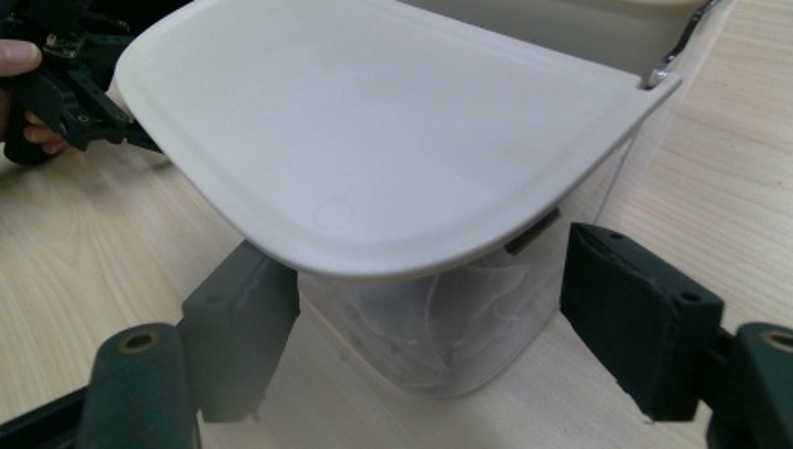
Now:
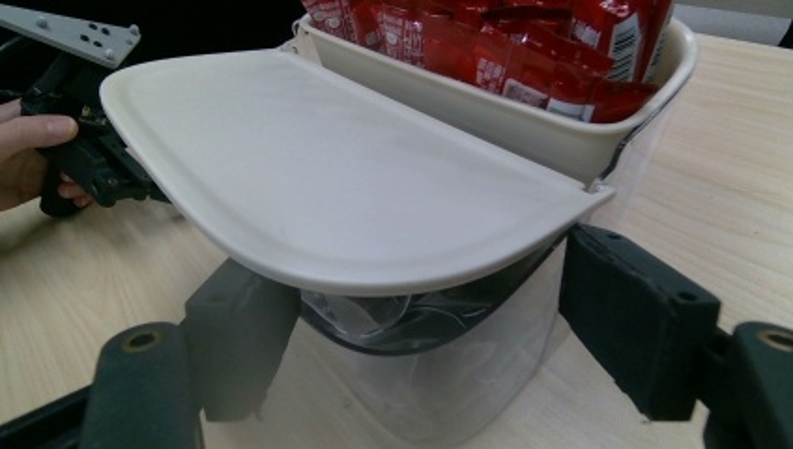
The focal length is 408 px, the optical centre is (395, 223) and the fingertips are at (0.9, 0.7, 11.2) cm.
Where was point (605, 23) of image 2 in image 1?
out of view
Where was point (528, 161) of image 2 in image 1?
[571, 59]
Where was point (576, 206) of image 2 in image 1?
[632, 112]
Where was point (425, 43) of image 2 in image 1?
out of view
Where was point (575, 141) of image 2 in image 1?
[635, 22]
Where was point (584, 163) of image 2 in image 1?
[645, 48]
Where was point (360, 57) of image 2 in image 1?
out of view
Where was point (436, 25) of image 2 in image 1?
out of view
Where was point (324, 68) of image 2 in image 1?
out of view
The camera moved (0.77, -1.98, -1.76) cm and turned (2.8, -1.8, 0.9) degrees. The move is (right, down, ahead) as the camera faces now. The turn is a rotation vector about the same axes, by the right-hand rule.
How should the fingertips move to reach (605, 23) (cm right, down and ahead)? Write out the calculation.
In image 1: out of view, so can't triangulate
Depth ≈ 11.0 cm
Right of the camera = (x - centre x) · depth / focal length = (605 - 395) · 11.0 / 408 = 5.7 cm
Down from the camera = (y - centre y) · depth / focal length = (23 - 223) · 11.0 / 408 = -5.4 cm
Offset = (right, down, depth) - fingertips = (5.7, -5.4, 11.0) - (0.9, 0.7, 11.2) = (4.8, -6.1, -0.2) cm
Between the fingers? no
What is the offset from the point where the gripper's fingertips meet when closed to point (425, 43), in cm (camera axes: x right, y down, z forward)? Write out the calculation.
In image 1: out of view, so can't triangulate
Depth ≈ 13.8 cm
Right of the camera = (x - centre x) · depth / focal length = (425 - 395) · 13.8 / 408 = 1.0 cm
Down from the camera = (y - centre y) · depth / focal length = (43 - 223) · 13.8 / 408 = -6.1 cm
Offset = (right, down, depth) - fingertips = (1.0, -6.1, 13.8) - (0.9, 0.7, 11.2) = (0.1, -6.8, 2.6) cm
Between the fingers? no
